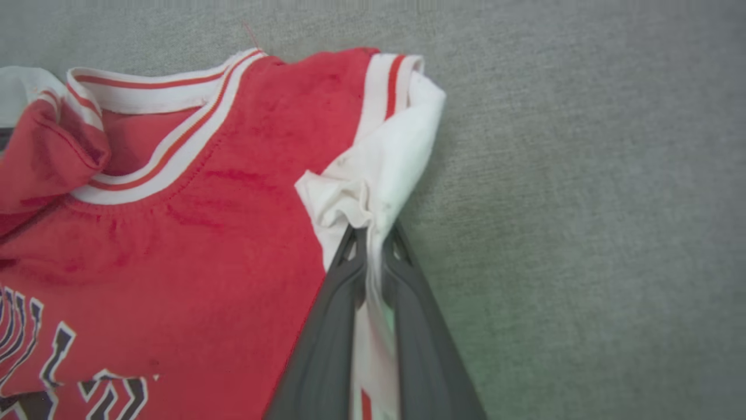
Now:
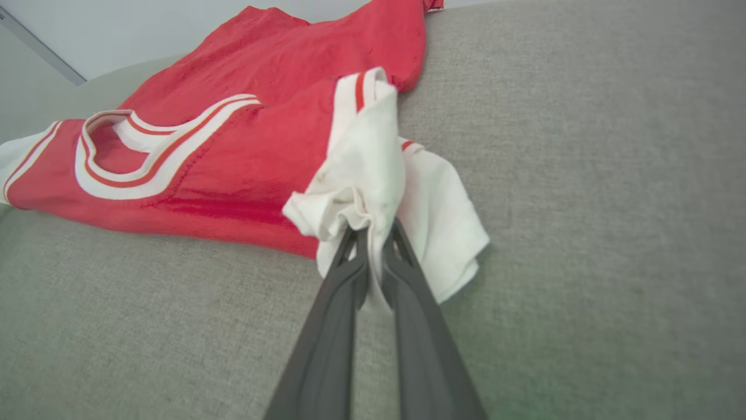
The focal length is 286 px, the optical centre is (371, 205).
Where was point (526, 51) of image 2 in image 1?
out of view
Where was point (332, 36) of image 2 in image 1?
out of view
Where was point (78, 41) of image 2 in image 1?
out of view
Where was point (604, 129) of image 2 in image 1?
out of view
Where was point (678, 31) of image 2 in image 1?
out of view
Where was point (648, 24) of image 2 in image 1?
out of view
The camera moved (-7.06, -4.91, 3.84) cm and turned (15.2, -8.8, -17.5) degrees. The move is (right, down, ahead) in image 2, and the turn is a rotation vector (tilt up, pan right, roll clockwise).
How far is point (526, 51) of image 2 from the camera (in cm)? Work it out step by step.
Same point in image 1: out of view, so can't triangulate
Estimated depth ≈ 18.6 cm
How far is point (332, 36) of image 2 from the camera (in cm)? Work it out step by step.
Same point in image 1: out of view, so can't triangulate
Estimated depth ≈ 24.7 cm
